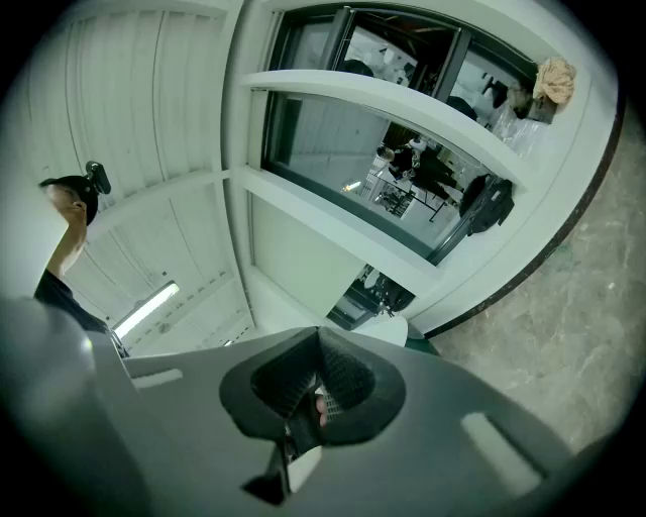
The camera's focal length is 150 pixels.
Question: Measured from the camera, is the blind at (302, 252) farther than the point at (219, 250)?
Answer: No.

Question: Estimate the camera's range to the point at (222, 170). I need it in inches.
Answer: Approx. 49.9 inches.

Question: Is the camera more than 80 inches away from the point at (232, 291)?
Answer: Yes.

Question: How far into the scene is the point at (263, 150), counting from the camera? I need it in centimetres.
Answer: Approx. 132.9 centimetres.

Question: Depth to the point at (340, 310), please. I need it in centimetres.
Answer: Approx. 214.6 centimetres.

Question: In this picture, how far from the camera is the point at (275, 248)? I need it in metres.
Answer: Approx. 1.859 metres.

